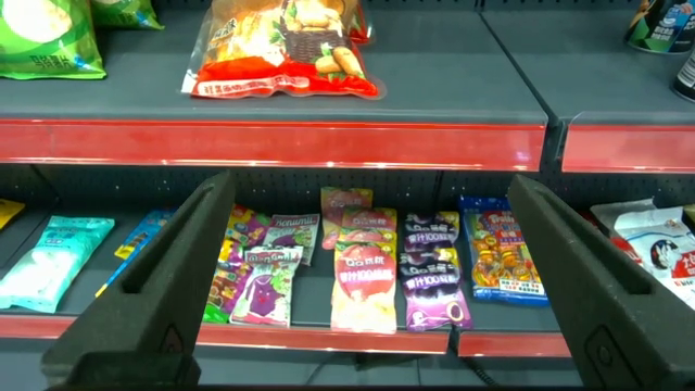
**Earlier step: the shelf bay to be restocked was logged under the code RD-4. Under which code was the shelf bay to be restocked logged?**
The shelf bay was logged under the code RD-4.

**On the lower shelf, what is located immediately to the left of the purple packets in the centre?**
A pale yellow and pink packet is immediately to the left of the purple packets.

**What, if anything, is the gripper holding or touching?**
Nothing; it appears empty.

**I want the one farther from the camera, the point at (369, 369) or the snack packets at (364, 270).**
point at (369, 369)

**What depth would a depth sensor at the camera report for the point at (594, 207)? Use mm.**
743

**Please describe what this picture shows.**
The picture shows dark store shelves with red front edges holding colourful snack packages, with the two dark fingers of a gripper visible in the foreground.

